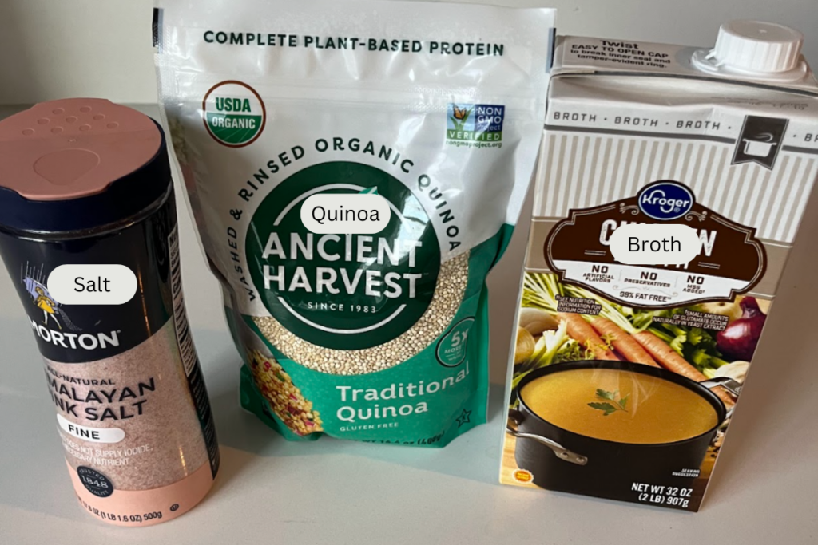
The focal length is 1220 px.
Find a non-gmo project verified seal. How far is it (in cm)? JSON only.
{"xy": [474, 124], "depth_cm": 48.4}
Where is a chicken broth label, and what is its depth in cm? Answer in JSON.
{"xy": [657, 282], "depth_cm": 46.0}
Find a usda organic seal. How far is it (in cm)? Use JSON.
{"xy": [234, 113], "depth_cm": 48.2}
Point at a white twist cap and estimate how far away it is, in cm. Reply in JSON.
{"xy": [756, 47], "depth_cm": 44.3}
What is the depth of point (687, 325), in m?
0.47
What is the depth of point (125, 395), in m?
0.47
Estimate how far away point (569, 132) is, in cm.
43.8
